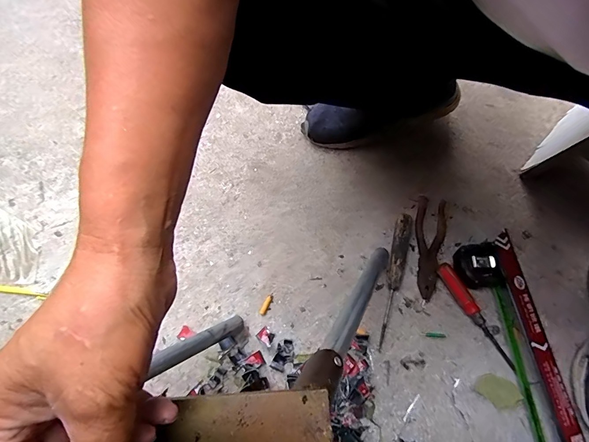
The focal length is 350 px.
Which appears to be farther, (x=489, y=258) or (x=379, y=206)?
(x=379, y=206)

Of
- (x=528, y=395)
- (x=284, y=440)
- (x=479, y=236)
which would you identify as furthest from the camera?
(x=479, y=236)

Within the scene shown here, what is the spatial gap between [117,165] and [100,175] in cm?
1.0

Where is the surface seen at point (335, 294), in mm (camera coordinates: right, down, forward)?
(68, 123, 584)

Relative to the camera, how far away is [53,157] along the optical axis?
2.161 ft

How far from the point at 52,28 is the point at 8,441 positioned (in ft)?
2.884

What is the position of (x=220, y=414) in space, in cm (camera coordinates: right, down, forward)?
(-5.1, 13.4, 24.0)

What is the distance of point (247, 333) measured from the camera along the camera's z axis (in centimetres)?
56.2

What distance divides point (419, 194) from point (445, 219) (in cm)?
6.3

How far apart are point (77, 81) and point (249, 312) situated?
1.913ft

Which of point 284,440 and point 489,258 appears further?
point 489,258

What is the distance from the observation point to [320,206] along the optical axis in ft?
2.059

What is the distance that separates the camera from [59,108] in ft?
2.273

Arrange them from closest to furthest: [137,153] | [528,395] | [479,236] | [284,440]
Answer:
[137,153]
[284,440]
[528,395]
[479,236]

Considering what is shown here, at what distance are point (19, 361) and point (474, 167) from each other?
0.695 m

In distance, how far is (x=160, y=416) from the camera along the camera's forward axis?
0.206 meters

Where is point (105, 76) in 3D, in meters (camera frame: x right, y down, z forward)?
(-0.107, -0.082, 0.198)

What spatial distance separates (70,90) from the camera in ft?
2.302

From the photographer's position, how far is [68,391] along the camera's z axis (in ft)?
0.515

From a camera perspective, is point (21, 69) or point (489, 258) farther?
point (21, 69)

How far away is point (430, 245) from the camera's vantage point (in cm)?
59.8

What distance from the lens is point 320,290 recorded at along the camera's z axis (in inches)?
23.00

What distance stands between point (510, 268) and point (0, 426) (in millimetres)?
637
